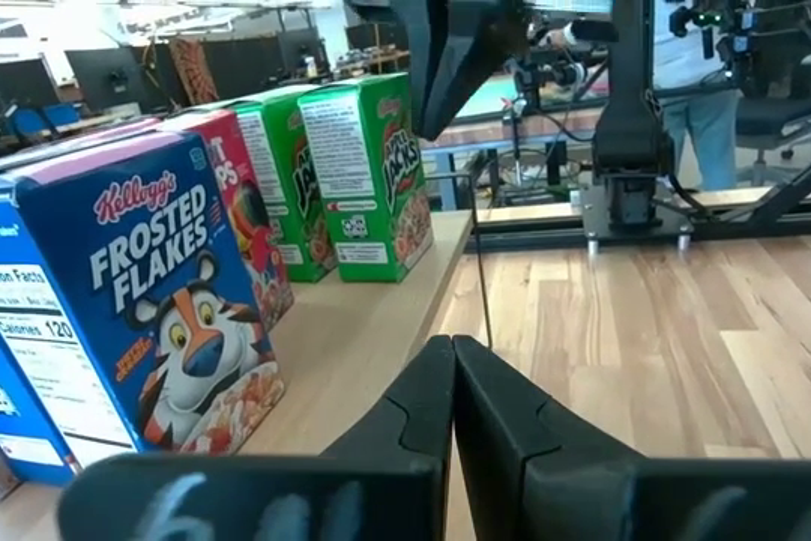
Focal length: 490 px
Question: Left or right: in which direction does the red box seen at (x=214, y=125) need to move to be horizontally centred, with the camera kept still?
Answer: right

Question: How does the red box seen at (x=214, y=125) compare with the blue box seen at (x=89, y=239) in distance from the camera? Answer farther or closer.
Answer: farther

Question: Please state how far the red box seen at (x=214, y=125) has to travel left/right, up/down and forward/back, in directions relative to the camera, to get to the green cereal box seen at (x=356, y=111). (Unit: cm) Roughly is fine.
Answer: right: 7, up: 1, forward: 2

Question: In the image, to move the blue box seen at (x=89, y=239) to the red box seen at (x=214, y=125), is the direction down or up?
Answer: up

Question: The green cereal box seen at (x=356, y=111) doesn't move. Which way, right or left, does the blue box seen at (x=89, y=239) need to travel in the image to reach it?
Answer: right

